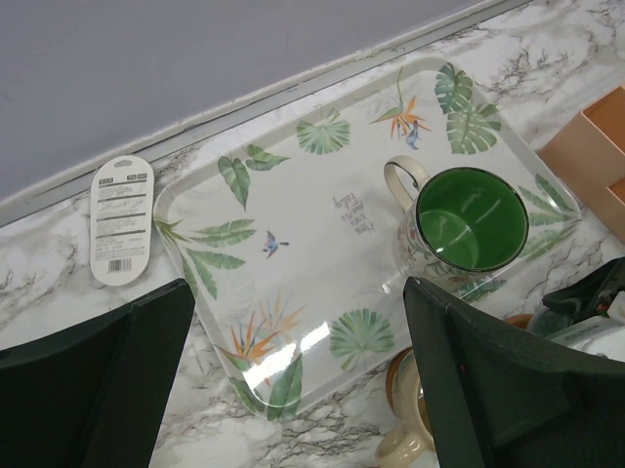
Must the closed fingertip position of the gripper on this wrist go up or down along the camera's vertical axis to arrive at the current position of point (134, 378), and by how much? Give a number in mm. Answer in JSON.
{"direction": "down", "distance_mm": 19}

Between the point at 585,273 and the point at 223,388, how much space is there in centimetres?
43.5

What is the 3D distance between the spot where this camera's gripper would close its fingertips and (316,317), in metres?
0.288

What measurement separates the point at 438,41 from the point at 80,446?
0.621m

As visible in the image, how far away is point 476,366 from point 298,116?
451 millimetres

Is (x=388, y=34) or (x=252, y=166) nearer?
(x=252, y=166)

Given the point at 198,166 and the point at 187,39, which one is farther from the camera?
the point at 198,166

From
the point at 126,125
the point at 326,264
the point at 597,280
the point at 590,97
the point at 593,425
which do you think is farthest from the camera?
the point at 590,97

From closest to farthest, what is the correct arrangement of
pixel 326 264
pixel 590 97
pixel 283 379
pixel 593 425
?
pixel 593 425 → pixel 283 379 → pixel 326 264 → pixel 590 97

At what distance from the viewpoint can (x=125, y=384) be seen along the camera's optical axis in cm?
9.7

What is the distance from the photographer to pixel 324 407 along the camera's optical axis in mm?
406

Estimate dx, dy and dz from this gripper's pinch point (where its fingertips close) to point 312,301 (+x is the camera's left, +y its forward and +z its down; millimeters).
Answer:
(-3, 284, 52)

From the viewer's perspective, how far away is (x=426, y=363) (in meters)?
0.125

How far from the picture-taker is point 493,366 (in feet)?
0.257

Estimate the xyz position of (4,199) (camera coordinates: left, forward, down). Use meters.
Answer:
(0.405, 0.491, -0.052)

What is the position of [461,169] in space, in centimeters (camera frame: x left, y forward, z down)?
(-13.6, 35.7, -6.6)

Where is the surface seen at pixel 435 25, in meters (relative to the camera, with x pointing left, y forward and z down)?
(-0.176, 0.561, -0.316)

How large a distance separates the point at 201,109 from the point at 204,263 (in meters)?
0.216

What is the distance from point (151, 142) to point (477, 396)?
526mm

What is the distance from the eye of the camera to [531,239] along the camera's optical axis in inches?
17.84

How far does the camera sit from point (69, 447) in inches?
2.96

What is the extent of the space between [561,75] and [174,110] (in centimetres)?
53.2

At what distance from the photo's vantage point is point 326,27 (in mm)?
492

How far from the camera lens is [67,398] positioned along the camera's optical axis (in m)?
0.074

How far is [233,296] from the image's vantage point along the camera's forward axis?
43.8cm

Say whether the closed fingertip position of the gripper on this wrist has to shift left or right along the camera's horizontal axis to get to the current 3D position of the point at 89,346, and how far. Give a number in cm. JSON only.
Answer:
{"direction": "left", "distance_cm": 4.2}

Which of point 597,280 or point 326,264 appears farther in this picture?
point 326,264
